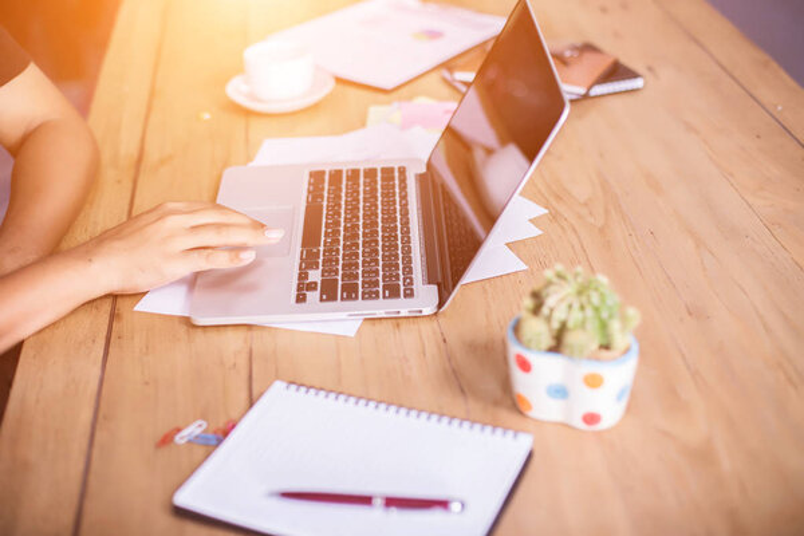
What does the red pen at (377, 500) measure across (mm)? Answer: 9mm
Longest side of the white saucer at (280, 105) — how long (mm)? Answer: 150mm
Along its longest axis, how long is the red pen at (377, 500) (mm)? Answer: 163mm
How big is the polka dot flower pot at (571, 385) along its longest side (mm)? Answer: 111mm
Give me the depth of the white saucer at (280, 105). (in mm) Answer: 1601mm
